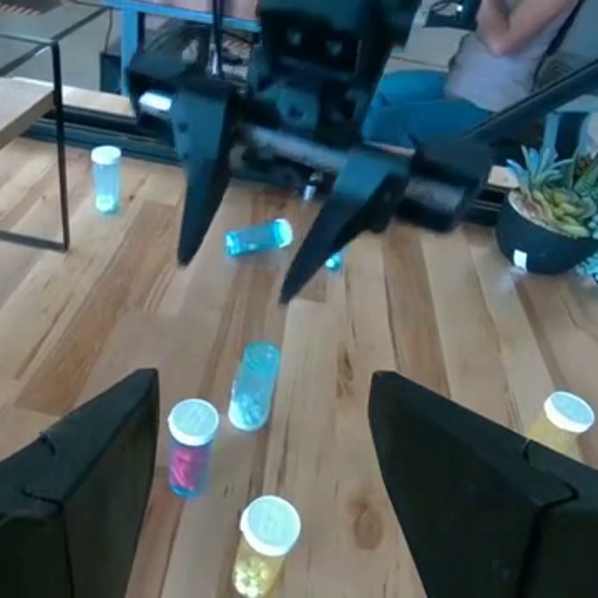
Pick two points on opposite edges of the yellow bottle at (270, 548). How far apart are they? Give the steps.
Physical size ≈ 2.3 cm
Edge pixels: (240, 543), (289, 551)
Apparent size = sqrt((289 - 240)^2 + (551 - 543)^2) = 50 px
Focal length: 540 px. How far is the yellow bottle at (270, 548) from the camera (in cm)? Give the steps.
Depth = focal length * physical size / apparent size = 540 * 2.3 / 50 = 24.8 cm
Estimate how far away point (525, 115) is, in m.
0.534
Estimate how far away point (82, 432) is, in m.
0.076
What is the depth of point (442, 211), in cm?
26.3
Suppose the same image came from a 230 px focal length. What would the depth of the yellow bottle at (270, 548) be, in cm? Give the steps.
Depth = focal length * physical size / apparent size = 230 * 2.3 / 50 = 10.6 cm
